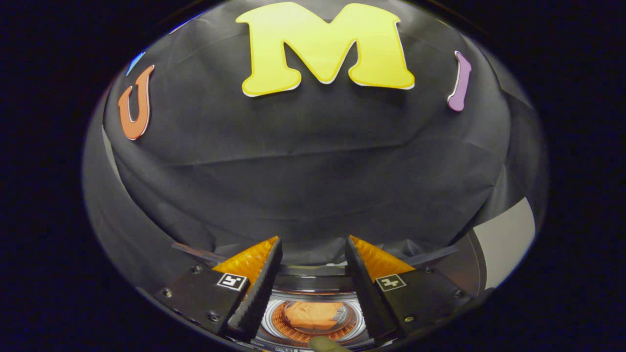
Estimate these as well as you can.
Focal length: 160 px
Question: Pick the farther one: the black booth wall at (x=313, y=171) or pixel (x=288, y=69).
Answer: the black booth wall at (x=313, y=171)

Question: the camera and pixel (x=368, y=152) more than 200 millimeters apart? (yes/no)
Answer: yes

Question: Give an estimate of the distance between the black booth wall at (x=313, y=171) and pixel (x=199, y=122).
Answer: roughly 342 millimeters

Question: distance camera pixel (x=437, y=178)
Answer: roughly 492 millimeters

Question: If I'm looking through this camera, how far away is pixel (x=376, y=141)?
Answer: roughly 365 millimeters

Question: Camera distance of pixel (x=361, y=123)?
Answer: roughly 328 millimeters

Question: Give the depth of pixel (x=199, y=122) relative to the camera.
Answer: roughly 281 millimeters

